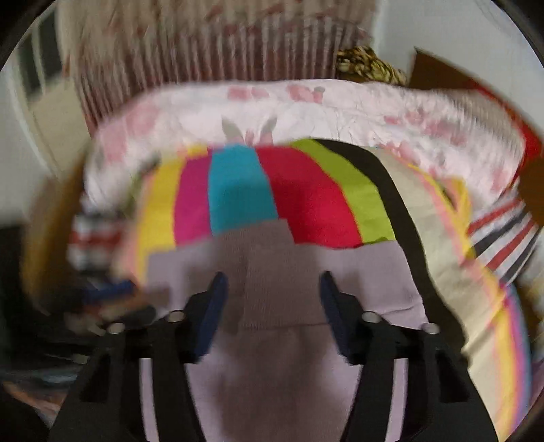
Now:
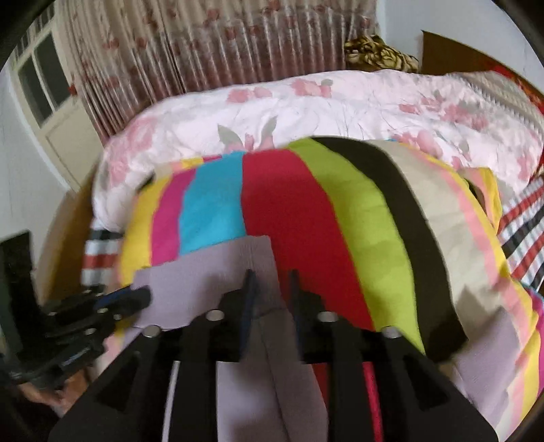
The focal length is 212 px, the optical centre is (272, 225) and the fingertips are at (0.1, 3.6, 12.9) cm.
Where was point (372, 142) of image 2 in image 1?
[363, 148]
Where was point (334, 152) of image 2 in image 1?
[336, 153]
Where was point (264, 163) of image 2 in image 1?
[276, 158]
